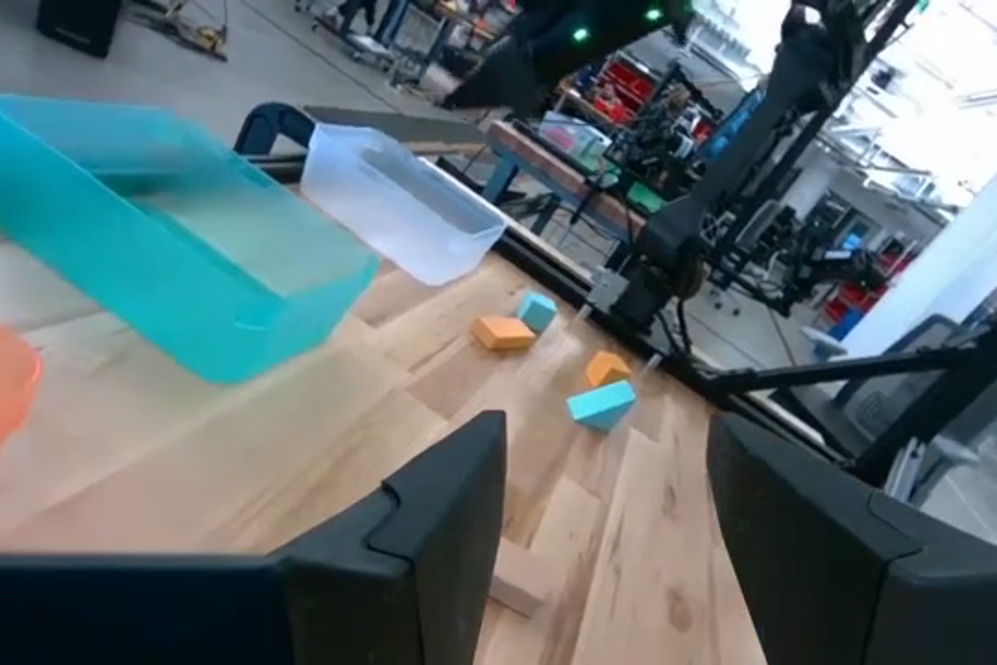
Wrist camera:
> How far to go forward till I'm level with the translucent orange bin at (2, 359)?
8.9cm
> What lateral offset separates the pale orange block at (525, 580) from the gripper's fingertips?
3.1cm to the left
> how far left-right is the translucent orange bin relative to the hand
20.0cm to the left
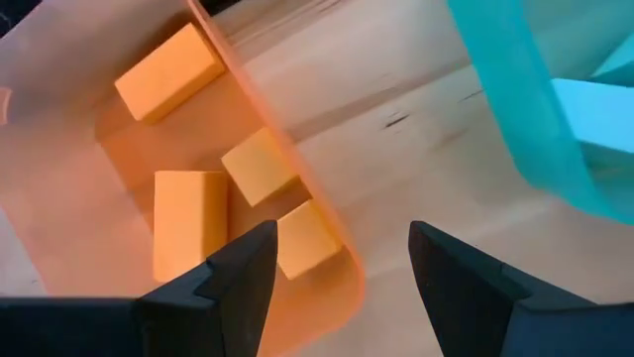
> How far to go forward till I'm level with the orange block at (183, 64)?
10.0cm
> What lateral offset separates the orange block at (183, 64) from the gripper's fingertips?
8.9cm to the left
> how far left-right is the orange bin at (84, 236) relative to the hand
14.7cm to the left
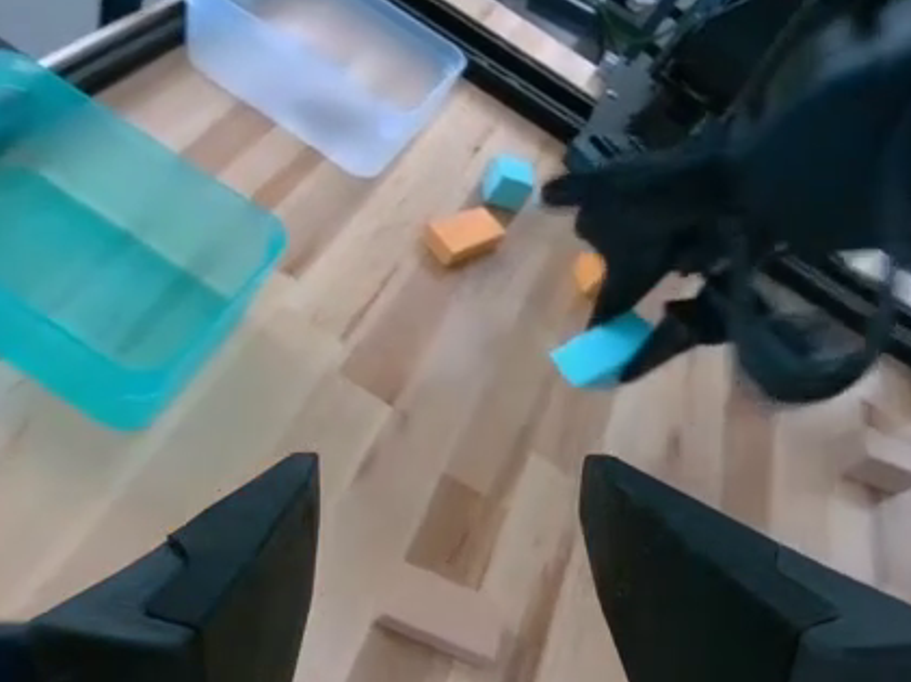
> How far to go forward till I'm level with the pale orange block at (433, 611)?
18.7cm
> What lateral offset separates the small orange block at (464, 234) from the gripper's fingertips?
3.5cm to the right
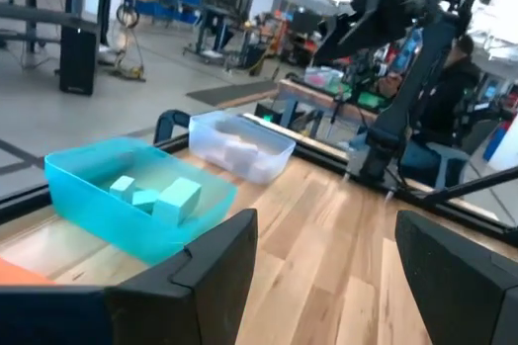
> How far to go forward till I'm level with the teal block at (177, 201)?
22.6cm
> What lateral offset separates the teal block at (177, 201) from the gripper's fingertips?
15.2cm to the left
